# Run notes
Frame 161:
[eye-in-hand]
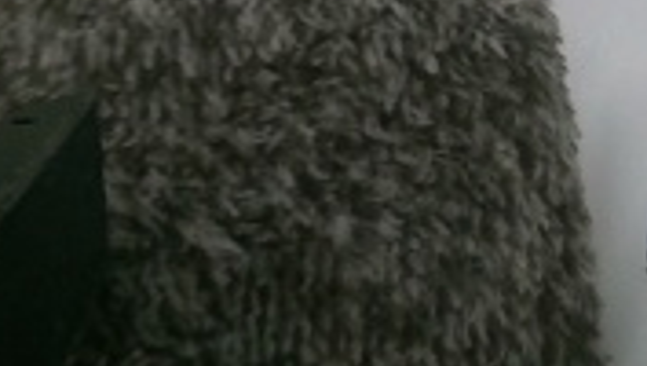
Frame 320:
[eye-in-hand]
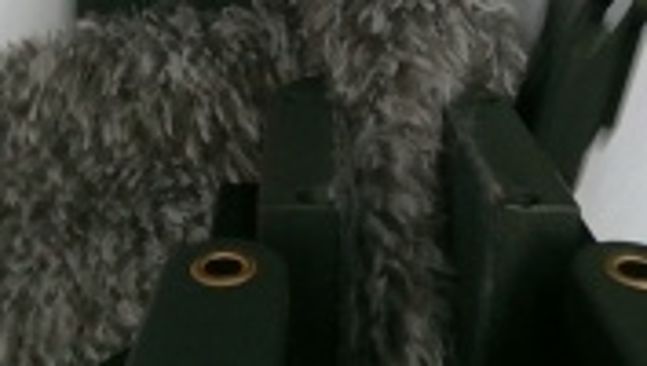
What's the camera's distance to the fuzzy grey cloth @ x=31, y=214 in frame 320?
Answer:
3.6 in.
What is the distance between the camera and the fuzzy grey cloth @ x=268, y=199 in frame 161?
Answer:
4.2 in.
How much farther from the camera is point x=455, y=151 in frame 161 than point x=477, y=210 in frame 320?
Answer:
1.4 in.
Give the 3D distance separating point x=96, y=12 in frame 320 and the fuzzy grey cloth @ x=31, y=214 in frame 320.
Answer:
1.9 in.
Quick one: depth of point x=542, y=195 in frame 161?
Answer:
4.4 in.
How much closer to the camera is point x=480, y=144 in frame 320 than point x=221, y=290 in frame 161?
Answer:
0.8 in.
